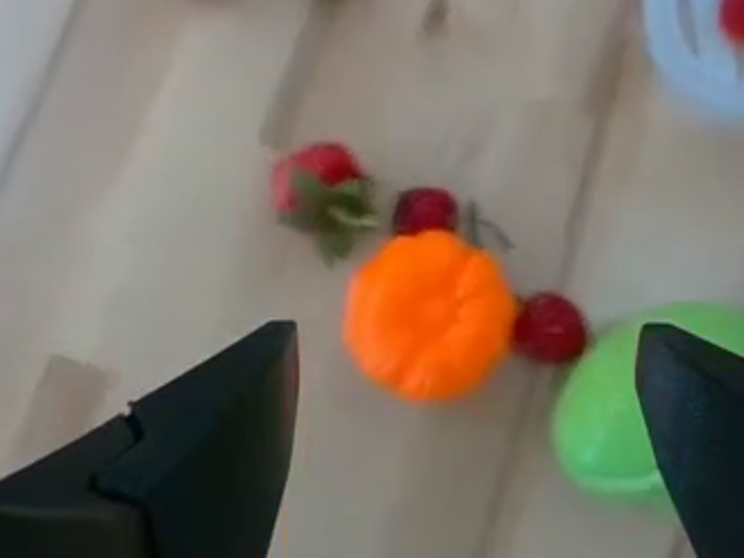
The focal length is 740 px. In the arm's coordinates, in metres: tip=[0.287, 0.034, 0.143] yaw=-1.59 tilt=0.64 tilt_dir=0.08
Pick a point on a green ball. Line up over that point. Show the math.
Green ball: at (604, 416)
Going straight down, the gripper lands at: (469, 402)
Error right in the image ~ 0.038 m
Error up in the image ~ -0.005 m
Image right, in the arm's axes = (cos(yaw), sin(yaw)) = (cos(-1.59), sin(-1.59)) = (-0.019, -1.000)
Image up, in the arm's axes = (-sin(yaw), cos(yaw)) = (1.000, -0.019)
Move = error right * image right + error up * image up = 0.038 * (-0.019, -1.000) + (-0.005) * (1.000, -0.019) = (-0.006, -0.038) m
New position = tip + move = (0.287, 0.034) + (-0.006, -0.038) = (0.281, -0.004) m
Distance to move = sqrt((-0.006)**2 + (-0.038)**2) = 0.038 m
Lined up before the move (within 0.02 m)? 0.038 >= 0.02, so no
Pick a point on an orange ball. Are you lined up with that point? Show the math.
Orange ball: at (432, 314)
Going straight down, the gripper lands at: (469, 402)
Error right in the image ~ -0.010 m
Error up in the image ~ 0.024 m
Image right, in the arm's axes = (cos(yaw), sin(yaw)) = (cos(-1.59), sin(-1.59)) = (-0.019, -1.000)
Image up, in the arm's axes = (-sin(yaw), cos(yaw)) = (1.000, -0.019)
Move = error right * image right + error up * image up = -0.010 * (-0.019, -1.000) + 0.024 * (1.000, -0.019) = (0.024, 0.010) m
New position = tip + move = (0.287, 0.034) + (0.024, 0.010) = (0.311, 0.044) m
Distance to move = sqrt(0.024**2 + 0.010**2) = 0.026 m
Lined up (within 0.02 m)? 0.026 >= 0.02, so no
